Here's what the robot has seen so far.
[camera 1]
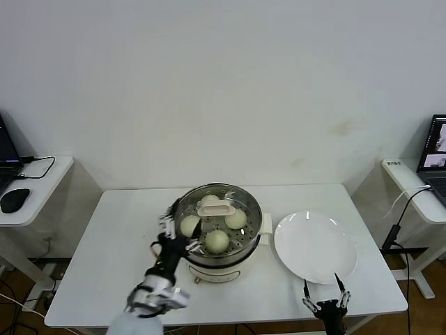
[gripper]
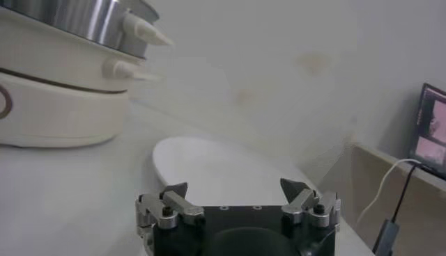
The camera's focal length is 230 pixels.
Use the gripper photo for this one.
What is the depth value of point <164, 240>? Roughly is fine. about 130 millimetres
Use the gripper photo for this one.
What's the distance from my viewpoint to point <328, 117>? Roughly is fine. about 756 millimetres
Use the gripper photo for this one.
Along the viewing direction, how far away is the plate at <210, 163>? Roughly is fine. about 463 millimetres
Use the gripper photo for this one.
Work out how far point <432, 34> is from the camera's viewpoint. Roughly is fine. about 717 millimetres
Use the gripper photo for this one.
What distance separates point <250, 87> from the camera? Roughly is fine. about 720 millimetres
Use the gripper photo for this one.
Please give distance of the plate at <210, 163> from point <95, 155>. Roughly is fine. about 207 millimetres
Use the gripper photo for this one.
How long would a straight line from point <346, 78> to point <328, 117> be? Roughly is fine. about 132 millimetres
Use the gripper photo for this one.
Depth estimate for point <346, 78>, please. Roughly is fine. about 732 millimetres
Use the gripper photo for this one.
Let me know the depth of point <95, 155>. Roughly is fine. about 334 millimetres
